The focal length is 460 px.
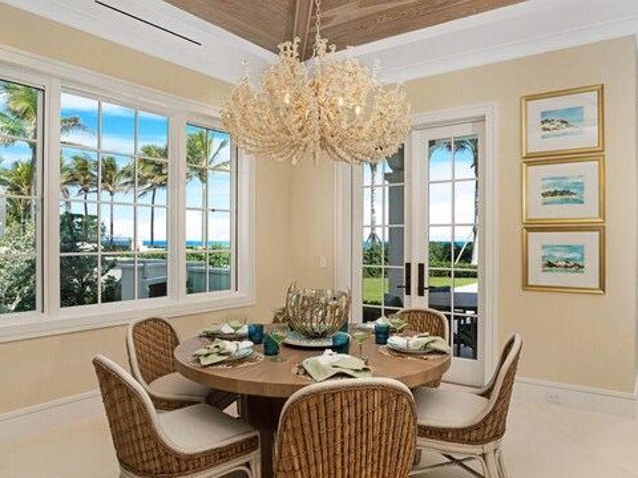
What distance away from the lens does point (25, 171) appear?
325 centimetres

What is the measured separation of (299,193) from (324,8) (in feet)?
6.21

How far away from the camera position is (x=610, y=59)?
322 centimetres

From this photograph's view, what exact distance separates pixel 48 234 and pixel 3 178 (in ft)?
1.42

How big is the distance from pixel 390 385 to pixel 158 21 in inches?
131

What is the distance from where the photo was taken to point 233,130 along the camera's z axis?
288cm

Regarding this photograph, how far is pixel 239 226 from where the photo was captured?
15.0 feet

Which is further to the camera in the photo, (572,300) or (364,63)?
(364,63)

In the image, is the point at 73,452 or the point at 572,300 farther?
the point at 572,300

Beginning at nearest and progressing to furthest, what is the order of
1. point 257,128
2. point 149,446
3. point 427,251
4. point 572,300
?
point 149,446, point 257,128, point 572,300, point 427,251

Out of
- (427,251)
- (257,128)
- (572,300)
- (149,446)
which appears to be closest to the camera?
(149,446)

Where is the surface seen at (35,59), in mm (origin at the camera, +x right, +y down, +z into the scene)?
(-1824, -1166, 3143)

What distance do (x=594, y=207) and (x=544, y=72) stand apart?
3.74ft

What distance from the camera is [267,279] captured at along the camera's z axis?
4769mm

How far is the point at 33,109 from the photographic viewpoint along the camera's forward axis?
3263 mm

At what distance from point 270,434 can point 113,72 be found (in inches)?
112

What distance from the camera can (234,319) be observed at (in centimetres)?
269

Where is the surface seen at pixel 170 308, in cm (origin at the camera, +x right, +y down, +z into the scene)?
(-121, 58, 392)

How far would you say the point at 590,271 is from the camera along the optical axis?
330 cm

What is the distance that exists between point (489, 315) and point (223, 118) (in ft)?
8.49

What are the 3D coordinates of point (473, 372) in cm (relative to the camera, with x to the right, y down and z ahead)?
(135, 117, 393)

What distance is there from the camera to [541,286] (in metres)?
3.51

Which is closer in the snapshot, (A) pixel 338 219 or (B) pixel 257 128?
(B) pixel 257 128
